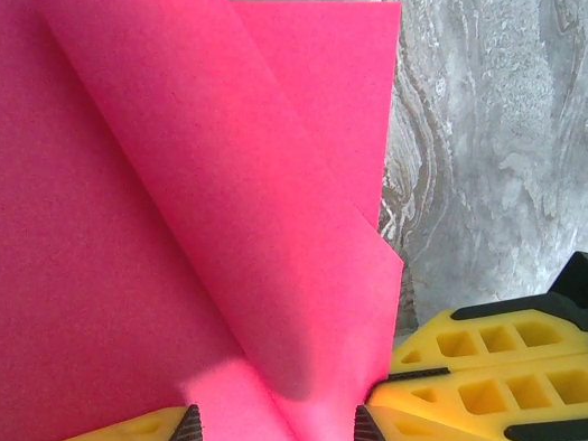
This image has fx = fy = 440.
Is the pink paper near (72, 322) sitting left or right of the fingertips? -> Left
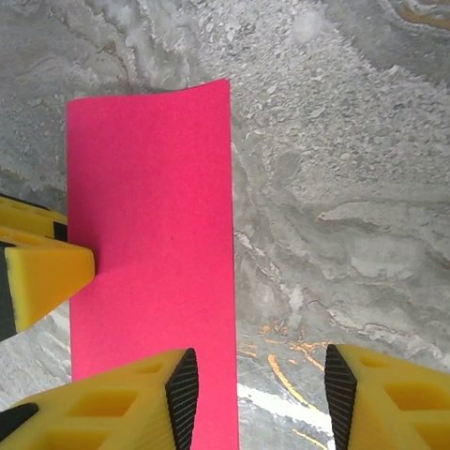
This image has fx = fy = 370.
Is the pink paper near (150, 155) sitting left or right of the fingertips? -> Left
